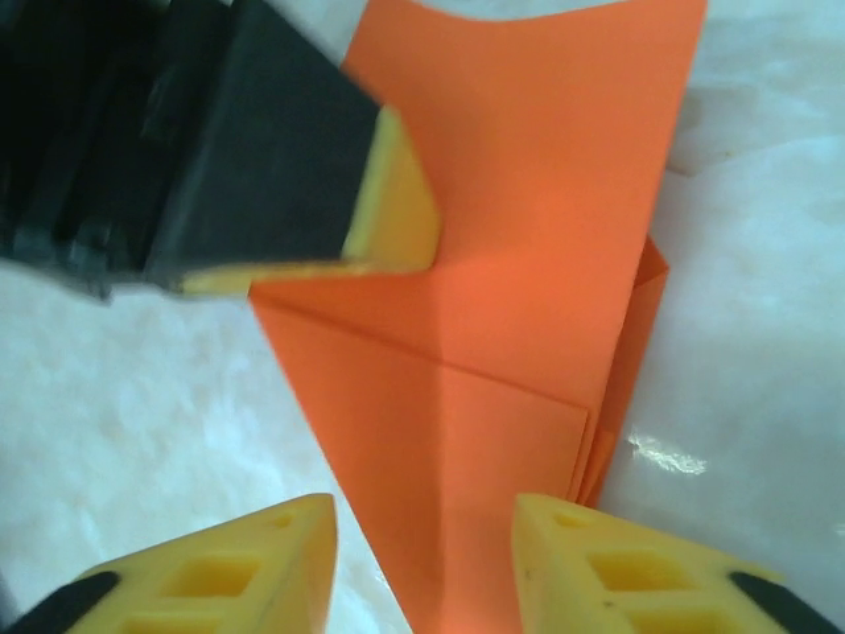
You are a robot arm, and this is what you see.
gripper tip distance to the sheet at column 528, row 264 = 6.5 centimeters
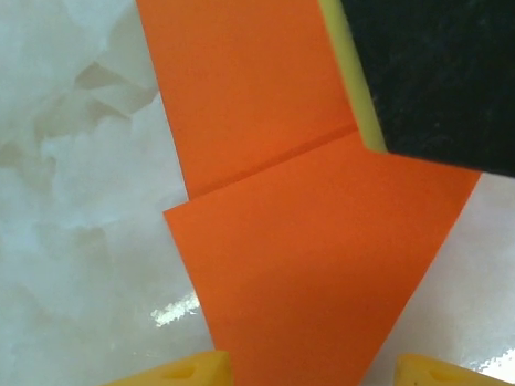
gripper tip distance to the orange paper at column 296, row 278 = 3.2 centimeters
